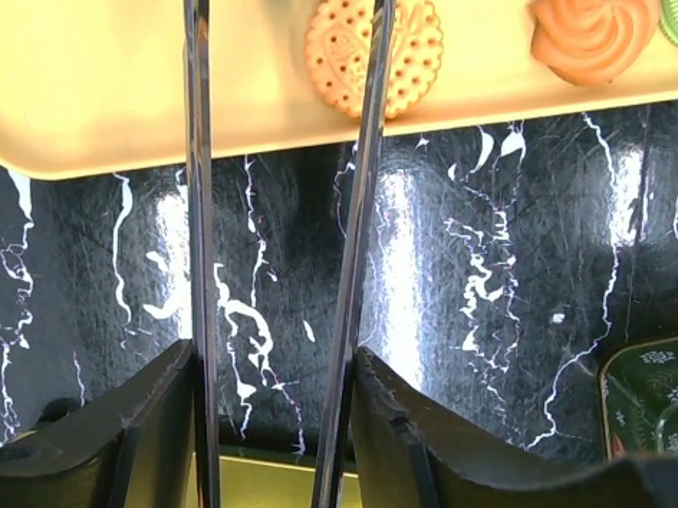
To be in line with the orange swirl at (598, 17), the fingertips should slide 10.6 centimeters right.
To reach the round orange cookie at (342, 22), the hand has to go right.
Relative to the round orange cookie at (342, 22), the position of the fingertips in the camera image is lower.
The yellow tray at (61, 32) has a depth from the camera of 20.7 centimeters.
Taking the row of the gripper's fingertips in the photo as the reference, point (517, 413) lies below it.
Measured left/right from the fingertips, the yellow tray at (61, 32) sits 8.1 centimeters left.
